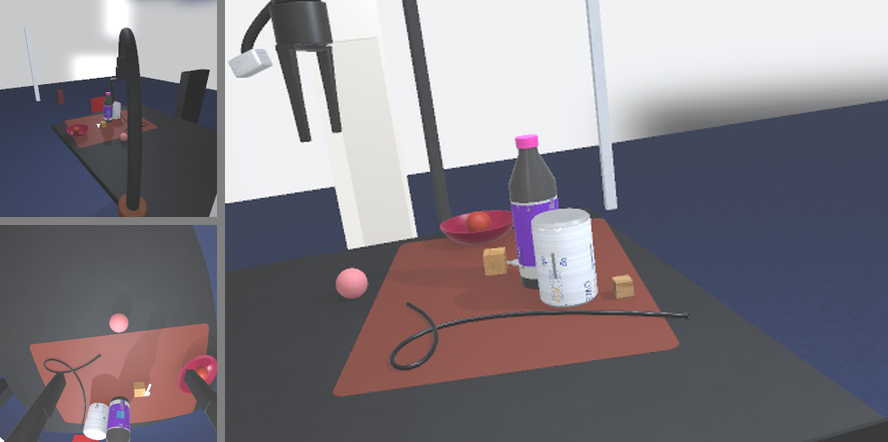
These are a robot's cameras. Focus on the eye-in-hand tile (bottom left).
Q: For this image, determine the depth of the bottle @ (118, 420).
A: 30.8 centimeters
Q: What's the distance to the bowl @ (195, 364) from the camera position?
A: 33.6 centimeters
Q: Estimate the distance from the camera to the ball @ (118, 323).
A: 28.4 centimeters
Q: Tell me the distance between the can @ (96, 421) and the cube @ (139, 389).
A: 15.7 centimeters
